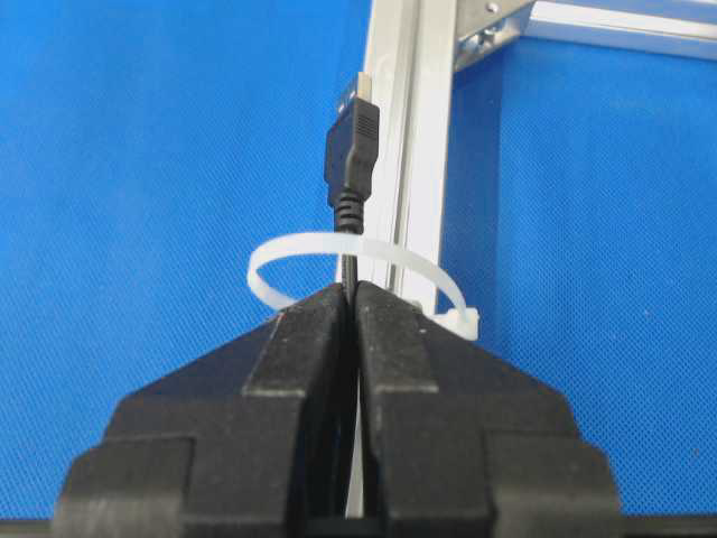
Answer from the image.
At what distance from the camera does point x=658, y=297 appear?

approximately 0.232 metres

Estimate the distance between the camera and point x=573, y=223.

approximately 0.243 metres

Using depth, how far is point x=29, y=233 from point x=573, y=223?

approximately 0.176 metres

which is deeper point x=484, y=410 or point x=449, y=211

point x=449, y=211

how far away is point x=29, y=233 from the camera in this shot

approximately 0.230 metres

Judging from the image, how far is point x=658, y=297 from point x=418, y=439?

approximately 0.176 metres

